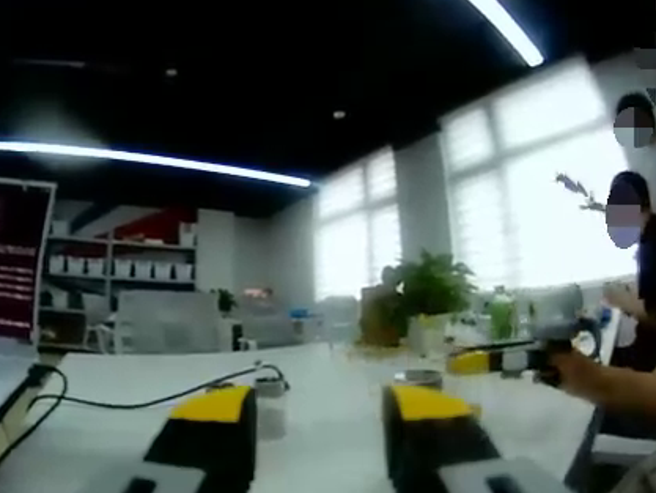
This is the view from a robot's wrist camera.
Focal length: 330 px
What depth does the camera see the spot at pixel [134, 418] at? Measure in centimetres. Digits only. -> 42.9
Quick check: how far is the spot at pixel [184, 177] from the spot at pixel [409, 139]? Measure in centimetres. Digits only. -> 357.9
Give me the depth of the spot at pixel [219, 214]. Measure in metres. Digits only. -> 5.508
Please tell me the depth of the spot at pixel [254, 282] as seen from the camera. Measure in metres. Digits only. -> 5.488
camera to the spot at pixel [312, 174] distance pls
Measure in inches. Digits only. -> 192.2
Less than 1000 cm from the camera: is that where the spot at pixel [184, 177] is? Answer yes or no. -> Yes.
